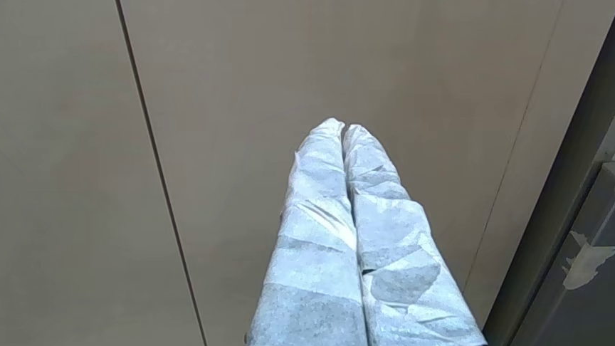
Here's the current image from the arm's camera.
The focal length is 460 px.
**closest to cam between the surface at (291,3) and the surface at (594,295)? Answer in a sentence.**
Between the surface at (594,295) and the surface at (291,3), the nearer to the camera turns out to be the surface at (291,3).

**closest to cam between the surface at (248,211) and the surface at (227,133)? Answer in a sentence.**
Between the surface at (227,133) and the surface at (248,211), the nearer to the camera turns out to be the surface at (227,133).

**What's the range from the camera to the cupboard door at pixel (342,45)? Answer in a sentence.**
The cupboard door at pixel (342,45) has a depth from the camera of 425 mm.

**Camera distance of the surface at (181,151)? Answer in a sentence.**
The estimated depth of the surface at (181,151) from the camera is 485 mm.

**What distance is the surface at (139,77) from the camera at? Answer in a sentence.**
From the lens, the surface at (139,77) is about 425 mm away.

